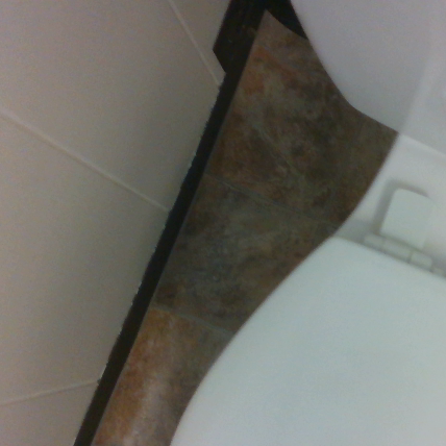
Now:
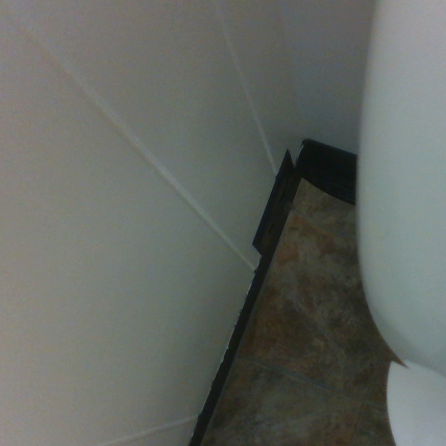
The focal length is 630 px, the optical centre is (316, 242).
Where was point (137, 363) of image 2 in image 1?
[97, 92]
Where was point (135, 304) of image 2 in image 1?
[92, 24]
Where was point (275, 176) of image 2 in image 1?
out of view
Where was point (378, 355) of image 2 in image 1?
[335, 181]
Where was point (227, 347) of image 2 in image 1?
[195, 156]
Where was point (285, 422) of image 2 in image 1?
[249, 236]
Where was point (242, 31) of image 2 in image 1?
out of view
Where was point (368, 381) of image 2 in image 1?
[325, 203]
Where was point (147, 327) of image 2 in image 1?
[105, 59]
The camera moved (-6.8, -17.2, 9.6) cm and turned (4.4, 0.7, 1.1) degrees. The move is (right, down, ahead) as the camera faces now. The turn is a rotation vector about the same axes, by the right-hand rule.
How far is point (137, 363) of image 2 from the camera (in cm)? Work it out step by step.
In image 1: (97, 92)
Lens distortion: small
With the camera's turn undone = (97, 92) rotated by (-4.4, -0.7, -1.1) degrees = (89, 146)
Parallax in y = 146 − 363 = -217 px
Pixels from centre = 146 − 242 = -96 px
Depth = (focal length × move down − pixels from centre × move ahead) / parallax = (630 × (-17.2) − (-96) × 9.6) / (-217) = (-10836 − (-921.6)) / (-217) = -9914.4 / (-217) = 45.7 cm
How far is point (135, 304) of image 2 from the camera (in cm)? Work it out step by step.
In image 1: (92, 24)
Lens distortion: small
With the camera's turn undone = (92, 24) rotated by (-4.4, -0.7, -1.1) degrees = (85, 80)
Parallax in y = 80 − 304 = -224 px
Pixels from centre = 80 − 242 = -162 px
Depth = (focal length × move down − pixels from centre × move ahead) / parallax = (630 × (-17.2) − (-162) × 9.6) / (-224) = (-10836 − (-1555.2)) / (-224) = -9280.8 / (-224) = 41.4 cm
